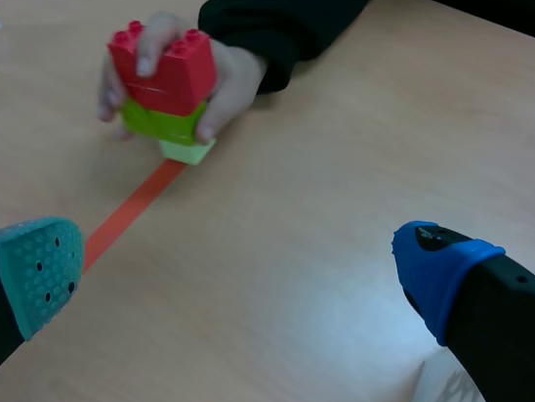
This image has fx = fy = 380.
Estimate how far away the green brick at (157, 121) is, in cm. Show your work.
Real size: about 6.2 cm
Edges: (123, 120), (196, 123)
Size in the image = sqrt((196 - 123)^2 + (123 - 120)^2) = 73 px
Depth = focal length * real size / size in the image = 380 * 6.2 / 73 = 32.3 cm
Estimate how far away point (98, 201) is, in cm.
33.8
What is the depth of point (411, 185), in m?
0.371
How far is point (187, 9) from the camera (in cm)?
48.9
